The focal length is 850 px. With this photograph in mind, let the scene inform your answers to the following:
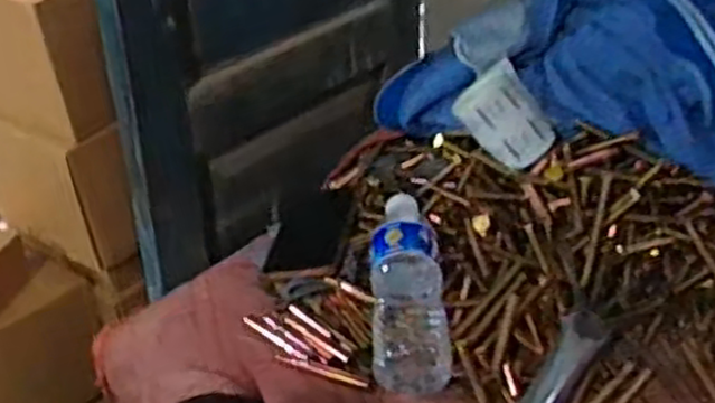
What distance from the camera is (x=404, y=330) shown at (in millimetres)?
729

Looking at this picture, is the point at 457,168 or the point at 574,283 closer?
the point at 574,283

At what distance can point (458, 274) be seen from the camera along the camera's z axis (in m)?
0.799

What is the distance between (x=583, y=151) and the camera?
33.34 inches

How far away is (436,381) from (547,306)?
14.5cm

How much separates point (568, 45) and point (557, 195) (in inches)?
6.16

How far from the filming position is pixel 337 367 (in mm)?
718

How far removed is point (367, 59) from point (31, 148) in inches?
17.62

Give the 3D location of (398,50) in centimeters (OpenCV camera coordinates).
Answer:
(4.9, -19.4, 112.9)

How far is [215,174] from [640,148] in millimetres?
446

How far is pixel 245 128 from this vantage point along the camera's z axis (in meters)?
0.997

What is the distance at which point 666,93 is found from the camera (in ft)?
2.625

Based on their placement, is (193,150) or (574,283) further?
(193,150)

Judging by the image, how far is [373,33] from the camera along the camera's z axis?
1.117m

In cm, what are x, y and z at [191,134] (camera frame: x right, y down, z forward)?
(-18.4, -7.3, 91.8)

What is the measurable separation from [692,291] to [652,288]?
0.030 metres

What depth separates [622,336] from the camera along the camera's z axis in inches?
29.84

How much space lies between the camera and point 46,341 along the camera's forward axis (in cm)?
98.9

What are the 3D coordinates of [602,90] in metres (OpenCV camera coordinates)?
(0.225, -0.103, 0.844)

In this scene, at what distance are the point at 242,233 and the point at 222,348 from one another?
0.972ft
